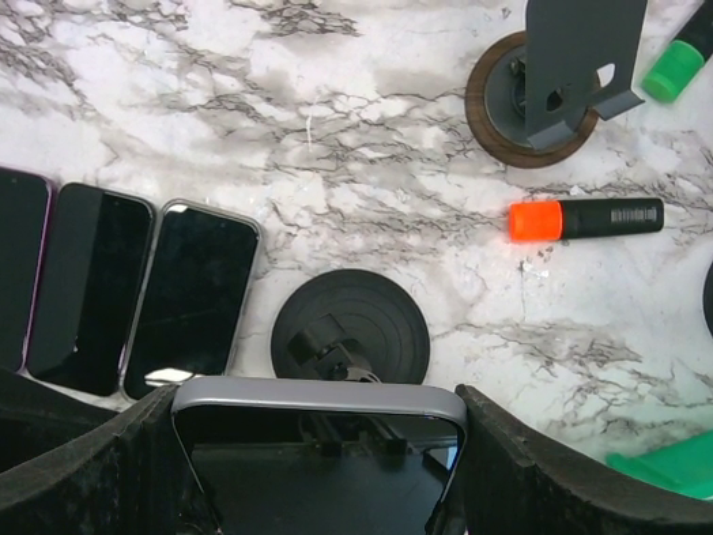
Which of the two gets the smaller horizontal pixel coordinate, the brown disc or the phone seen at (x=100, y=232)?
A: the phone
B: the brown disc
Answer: A
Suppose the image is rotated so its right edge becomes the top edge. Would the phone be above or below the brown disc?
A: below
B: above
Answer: A
